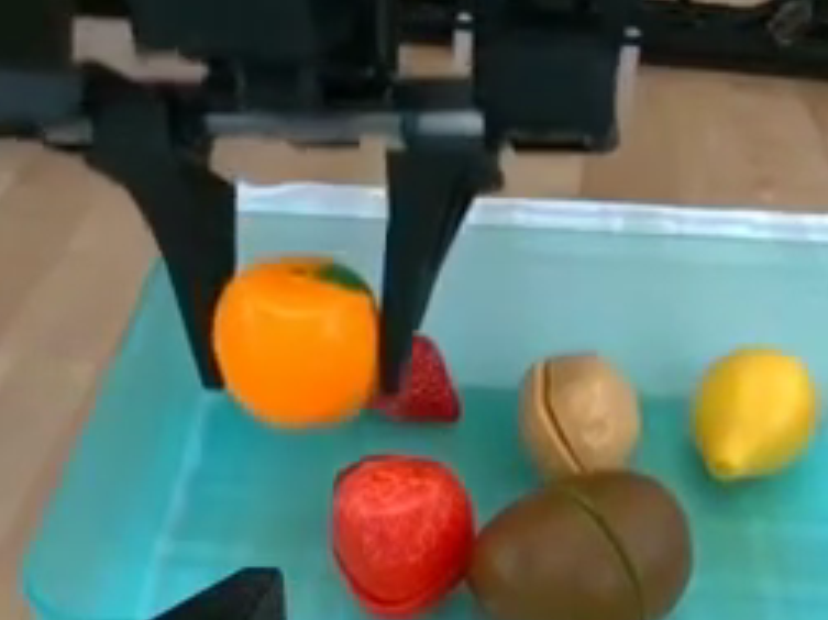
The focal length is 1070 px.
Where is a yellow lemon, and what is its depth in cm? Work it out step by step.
Position in the image: (753, 407)
Endpoints: (757, 347), (757, 476)
Apparent span = 476 - 347 = 129 px
True span ~ 4.5 cm
Distance = focal length * true span / apparent span = 1070 * 4.5 / 129 = 37.3 cm
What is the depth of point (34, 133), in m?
0.316
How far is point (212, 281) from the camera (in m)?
0.327
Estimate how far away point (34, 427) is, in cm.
38.7
